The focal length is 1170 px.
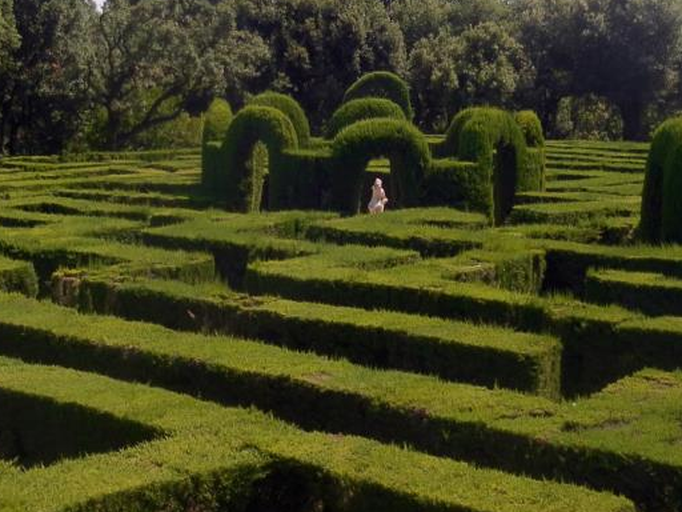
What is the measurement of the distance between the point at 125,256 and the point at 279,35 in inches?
1385

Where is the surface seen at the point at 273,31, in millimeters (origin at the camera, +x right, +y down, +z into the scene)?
(-2819, -9383, 48694)

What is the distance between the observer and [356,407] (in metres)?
8.91

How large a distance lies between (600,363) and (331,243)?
5890mm

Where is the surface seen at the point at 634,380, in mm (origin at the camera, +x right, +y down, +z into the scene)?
(2305, 978, 9357)

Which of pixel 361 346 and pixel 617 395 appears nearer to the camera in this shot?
pixel 617 395

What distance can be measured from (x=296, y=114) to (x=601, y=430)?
19.8 meters

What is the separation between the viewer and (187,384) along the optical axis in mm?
9821

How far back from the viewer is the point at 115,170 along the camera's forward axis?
31060 millimetres

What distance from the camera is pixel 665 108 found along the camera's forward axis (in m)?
51.9

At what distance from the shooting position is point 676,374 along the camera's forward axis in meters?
9.55

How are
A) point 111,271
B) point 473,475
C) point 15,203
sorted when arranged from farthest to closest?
point 15,203 > point 111,271 > point 473,475

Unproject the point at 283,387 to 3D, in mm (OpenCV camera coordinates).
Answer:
(-462, 1040, 9298)

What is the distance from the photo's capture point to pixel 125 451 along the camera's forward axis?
746 centimetres

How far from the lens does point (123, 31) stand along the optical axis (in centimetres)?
4158

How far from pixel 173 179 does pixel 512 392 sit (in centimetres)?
1857

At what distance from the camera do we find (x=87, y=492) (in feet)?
21.5

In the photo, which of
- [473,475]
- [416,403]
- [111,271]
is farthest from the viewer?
[111,271]

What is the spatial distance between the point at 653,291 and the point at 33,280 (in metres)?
7.27

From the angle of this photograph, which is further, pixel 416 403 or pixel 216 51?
pixel 216 51

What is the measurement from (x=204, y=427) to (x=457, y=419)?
1.79 meters

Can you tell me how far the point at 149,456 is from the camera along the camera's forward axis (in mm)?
7302

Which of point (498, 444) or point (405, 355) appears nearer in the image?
point (498, 444)
